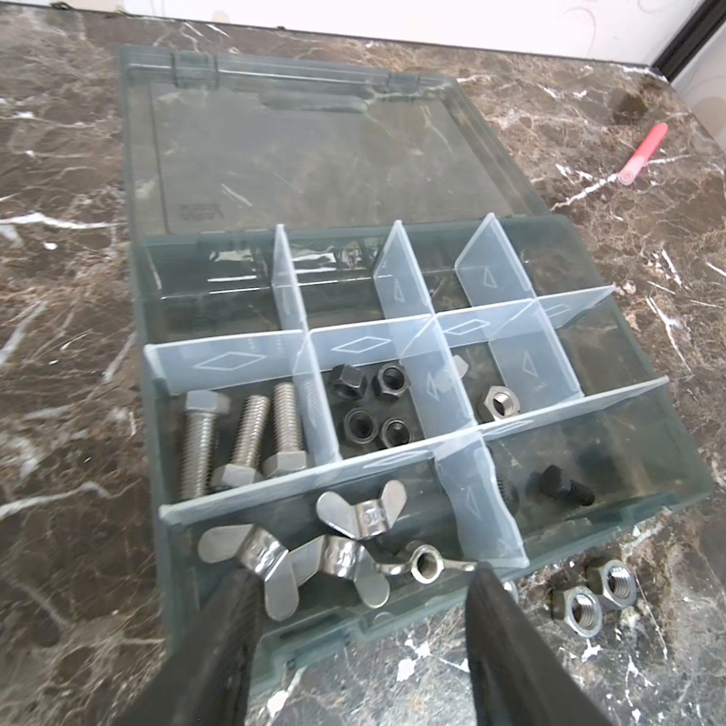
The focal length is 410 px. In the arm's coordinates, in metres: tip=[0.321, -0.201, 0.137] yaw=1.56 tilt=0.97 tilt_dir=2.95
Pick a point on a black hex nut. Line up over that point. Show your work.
Black hex nut: at (347, 376)
Where the gripper would land: (296, 595)
Offset right in the picture ~ 0.022 m
Offset up in the picture ~ 0.104 m
Picture right, in the arm's axes = (cos(yaw), sin(yaw)) = (cos(1.56), sin(1.56)) = (0.011, 1.000)
Picture up, in the arm's axes = (-sin(yaw), cos(yaw)) = (-1.000, 0.011)
Move = offset right * picture right + offset up * picture up = 0.022 * (0.011, 1.000) + 0.104 * (-1.000, 0.011) = (-0.104, 0.023) m
Goal = tip + move = (0.321, -0.201) + (-0.104, 0.023) = (0.217, -0.178) m
Length of the move = sqrt((-0.104)**2 + 0.023**2) = 0.107 m
Lined up before the move (within 0.02 m)? 0.107 >= 0.02, so no
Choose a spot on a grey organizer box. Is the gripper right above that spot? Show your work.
Grey organizer box: at (553, 343)
Where the gripper would land: (296, 595)
Offset right in the picture ~ 0.139 m
Offset up in the picture ~ 0.121 m
Picture right, in the arm's axes = (cos(yaw), sin(yaw)) = (cos(1.56), sin(1.56)) = (0.011, 1.000)
Picture up, in the arm's axes = (-sin(yaw), cos(yaw)) = (-1.000, 0.011)
Move = offset right * picture right + offset up * picture up = 0.139 * (0.011, 1.000) + 0.121 * (-1.000, 0.011) = (-0.119, 0.140) m
Goal = tip + move = (0.321, -0.201) + (-0.119, 0.140) = (0.202, -0.061) m
Length of the move = sqrt((-0.119)**2 + 0.140**2) = 0.184 m
Lined up (within 0.02 m)? 0.184 >= 0.02, so no
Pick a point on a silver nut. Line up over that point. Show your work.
Silver nut: at (609, 576)
Where the gripper would land: (296, 595)
Offset right in the picture ~ 0.193 m
Offset up in the picture ~ 0.006 m
Picture right, in the arm's axes = (cos(yaw), sin(yaw)) = (cos(1.56), sin(1.56)) = (0.011, 1.000)
Picture up, in the arm's axes = (-sin(yaw), cos(yaw)) = (-1.000, 0.011)
Move = offset right * picture right + offset up * picture up = 0.193 * (0.011, 1.000) + 0.006 * (-1.000, 0.011) = (-0.004, 0.193) m
Goal = tip + move = (0.321, -0.201) + (-0.004, 0.193) = (0.317, -0.008) m
Length of the move = sqrt((-0.004)**2 + 0.193**2) = 0.193 m
Lined up before the move (within 0.02 m)? 0.193 >= 0.02, so no
